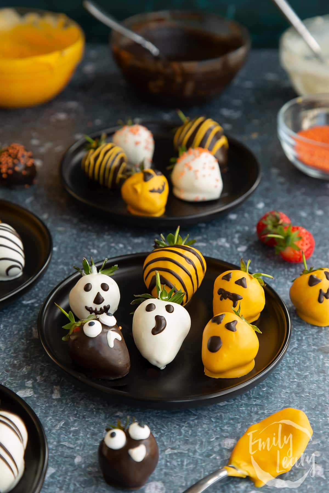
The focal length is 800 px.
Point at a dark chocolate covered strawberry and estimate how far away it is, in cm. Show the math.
Pixel: (98, 345)
Edges: (57, 305), (123, 376)
Size in pixels = √((123 − 57)² + (376 − 305)²) = 97 px
Actual size ≈ 6.3 cm
Depth = focal length × actual size ÷ size in pixels = 800 × 6.3 ÷ 97 = 52.0 cm
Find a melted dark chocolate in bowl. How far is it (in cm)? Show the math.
Pixel: (185, 44)
Edges: (127, 44), (241, 45)
Size in pixels = √((241 − 127)² + (45 − 44)²) = 114 px
Actual size ≈ 12.8 cm
Depth = focal length × actual size ÷ size in pixels = 800 × 12.8 ÷ 114 = 89.8 cm
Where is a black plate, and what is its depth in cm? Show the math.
Pixel: (188, 360)
Edges: (40, 334), (284, 352)
Size in pixels = √((284 − 40)² + (352 − 334)²) = 245 px
Actual size ≈ 16.7 cm
Depth = focal length × actual size ÷ size in pixels = 800 × 16.7 ÷ 245 = 54.5 cm
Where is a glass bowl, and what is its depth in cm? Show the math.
Pixel: (182, 54)
Edges: (115, 59), (248, 51)
Size in pixels = √((248 − 115)² + (59 − 51)²) = 133 px
Actual size ≈ 14.2 cm
Depth = focal length × actual size ÷ size in pixels = 800 × 14.2 ÷ 133 = 85.4 cm
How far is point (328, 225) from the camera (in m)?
0.704
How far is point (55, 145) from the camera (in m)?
0.825
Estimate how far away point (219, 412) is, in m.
0.528
